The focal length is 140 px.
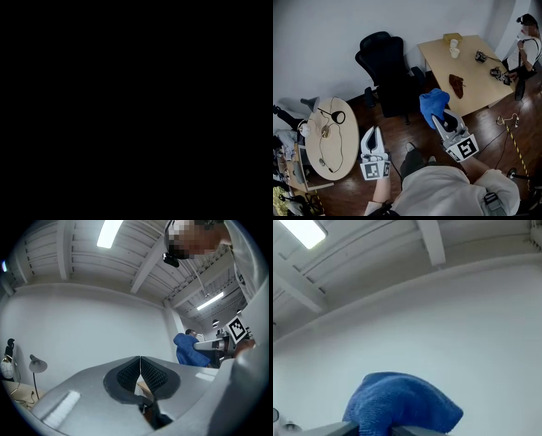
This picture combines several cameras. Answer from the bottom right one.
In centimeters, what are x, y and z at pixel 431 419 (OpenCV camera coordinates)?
(2.4, 7.9, 10.7)

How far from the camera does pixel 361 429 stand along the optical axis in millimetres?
80

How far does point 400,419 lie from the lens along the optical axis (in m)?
0.093

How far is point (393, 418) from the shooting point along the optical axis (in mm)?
90

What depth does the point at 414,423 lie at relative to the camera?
9.9 centimetres

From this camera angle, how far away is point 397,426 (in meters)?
0.088

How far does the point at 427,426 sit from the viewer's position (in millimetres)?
104

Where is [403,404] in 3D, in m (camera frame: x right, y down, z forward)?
(-0.002, 0.058, 0.098)

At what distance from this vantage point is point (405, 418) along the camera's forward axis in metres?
0.096

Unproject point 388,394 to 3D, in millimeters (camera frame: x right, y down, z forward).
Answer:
(-13, 50, 97)

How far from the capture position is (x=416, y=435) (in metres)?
0.071

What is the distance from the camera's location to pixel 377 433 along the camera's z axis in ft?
0.264
